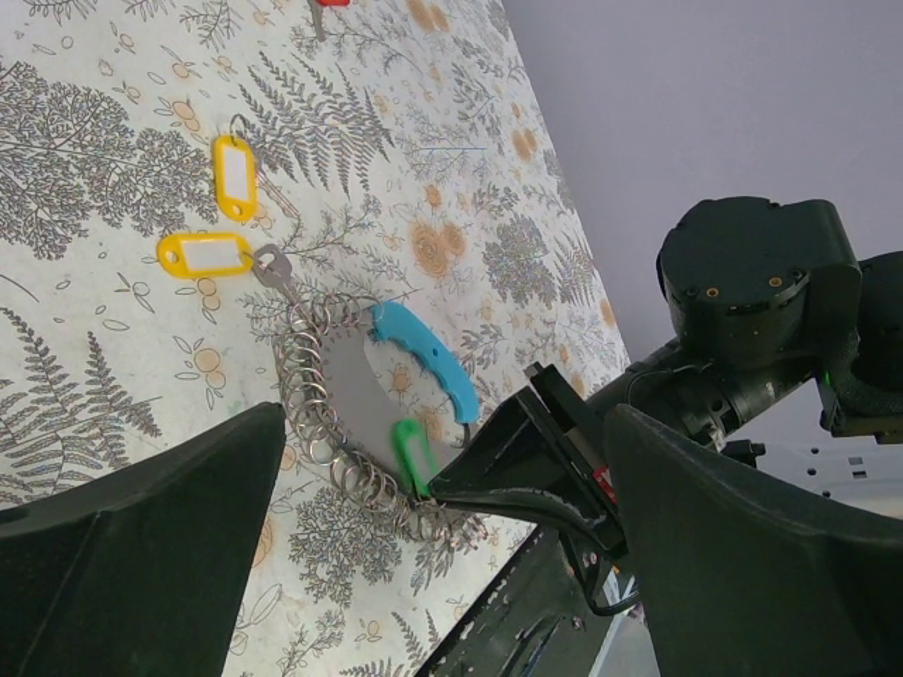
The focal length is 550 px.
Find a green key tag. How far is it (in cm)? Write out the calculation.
Position in the image: (418, 464)
Edges: (408, 420), (424, 497)
Apparent size = √((424 − 408)² + (497 − 420)²) = 79 px
True size ≈ 4.8 cm
Distance = focal length × true size / apparent size = 550 × 4.8 / 79 = 33.4 cm
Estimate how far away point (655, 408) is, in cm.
26.6
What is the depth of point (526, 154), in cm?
64.4
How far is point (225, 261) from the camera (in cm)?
27.2
